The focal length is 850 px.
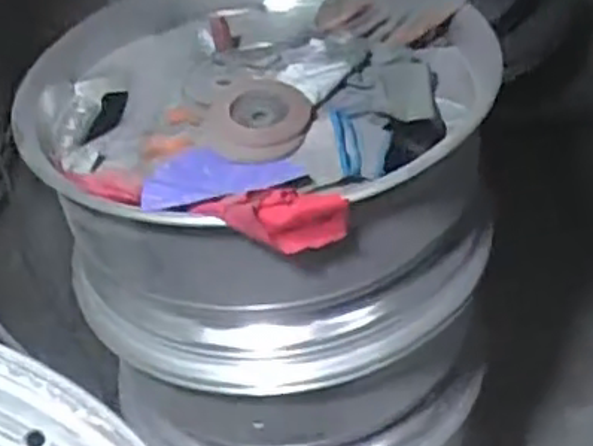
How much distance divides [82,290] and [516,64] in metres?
1.011

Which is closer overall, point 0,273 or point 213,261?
point 213,261

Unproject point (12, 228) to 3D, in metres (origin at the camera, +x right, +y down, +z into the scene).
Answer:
(-0.347, 0.008, 1.044)

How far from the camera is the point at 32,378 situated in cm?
52.0

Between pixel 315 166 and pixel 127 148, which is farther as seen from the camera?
pixel 127 148

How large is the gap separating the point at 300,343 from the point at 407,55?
307mm

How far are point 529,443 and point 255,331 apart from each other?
2.511ft

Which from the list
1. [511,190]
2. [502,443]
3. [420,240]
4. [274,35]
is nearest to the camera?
[420,240]

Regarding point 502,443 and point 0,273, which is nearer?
point 0,273

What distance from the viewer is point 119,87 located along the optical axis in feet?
3.106

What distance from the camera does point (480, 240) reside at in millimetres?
904

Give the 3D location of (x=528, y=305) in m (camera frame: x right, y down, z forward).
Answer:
(0.433, 0.153, 1.568)

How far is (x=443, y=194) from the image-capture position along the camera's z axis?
78.8cm

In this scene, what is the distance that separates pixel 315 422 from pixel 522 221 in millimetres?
830

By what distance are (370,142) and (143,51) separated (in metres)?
0.336

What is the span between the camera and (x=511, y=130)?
5.076 ft

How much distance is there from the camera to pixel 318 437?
917 mm

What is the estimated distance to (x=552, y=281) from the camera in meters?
1.606

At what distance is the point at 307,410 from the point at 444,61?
38.5cm

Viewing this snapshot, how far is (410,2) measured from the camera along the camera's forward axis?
2.984 ft

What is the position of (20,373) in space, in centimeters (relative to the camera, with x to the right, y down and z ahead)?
(-16.9, 9.2, 51.9)

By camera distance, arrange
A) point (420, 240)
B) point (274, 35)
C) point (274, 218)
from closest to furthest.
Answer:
1. point (274, 218)
2. point (420, 240)
3. point (274, 35)

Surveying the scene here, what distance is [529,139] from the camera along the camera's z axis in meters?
1.568
